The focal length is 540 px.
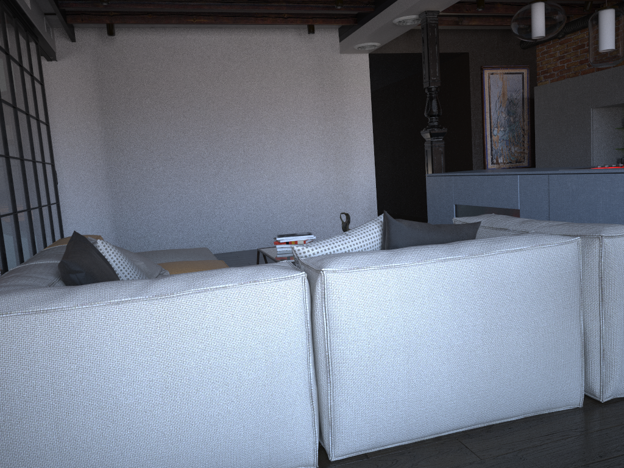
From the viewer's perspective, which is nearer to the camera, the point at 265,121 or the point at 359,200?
the point at 265,121

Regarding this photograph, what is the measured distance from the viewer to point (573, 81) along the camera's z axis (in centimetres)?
628

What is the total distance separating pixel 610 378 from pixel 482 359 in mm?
595

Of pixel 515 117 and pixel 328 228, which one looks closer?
pixel 328 228

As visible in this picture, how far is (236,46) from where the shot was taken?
21.7 feet

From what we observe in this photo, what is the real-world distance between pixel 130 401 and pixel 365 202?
5.98 metres

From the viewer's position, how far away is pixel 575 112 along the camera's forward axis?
20.7 ft

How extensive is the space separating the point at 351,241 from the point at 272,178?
194 inches

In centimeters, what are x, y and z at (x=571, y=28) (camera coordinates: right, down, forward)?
(326, -262, 680)

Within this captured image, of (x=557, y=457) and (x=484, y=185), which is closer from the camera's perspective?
(x=557, y=457)

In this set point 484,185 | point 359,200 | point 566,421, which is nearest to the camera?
point 566,421

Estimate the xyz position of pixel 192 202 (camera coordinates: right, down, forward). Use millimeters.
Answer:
(-1465, -429, 6647)

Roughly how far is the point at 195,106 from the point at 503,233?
193 inches

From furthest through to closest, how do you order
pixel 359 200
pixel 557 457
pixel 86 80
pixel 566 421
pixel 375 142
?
pixel 375 142 → pixel 359 200 → pixel 86 80 → pixel 566 421 → pixel 557 457

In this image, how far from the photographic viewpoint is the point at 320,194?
7102 mm

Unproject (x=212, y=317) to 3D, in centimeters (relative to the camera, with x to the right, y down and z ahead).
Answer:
(-30, 24, 160)

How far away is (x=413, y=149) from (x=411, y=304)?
7928mm

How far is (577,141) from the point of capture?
20.7 ft

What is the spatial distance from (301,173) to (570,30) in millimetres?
3840

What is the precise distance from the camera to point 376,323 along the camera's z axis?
1744mm

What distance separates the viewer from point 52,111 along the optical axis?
20.0 feet

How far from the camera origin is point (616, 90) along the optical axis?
5729 mm

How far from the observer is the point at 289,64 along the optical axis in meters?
6.82
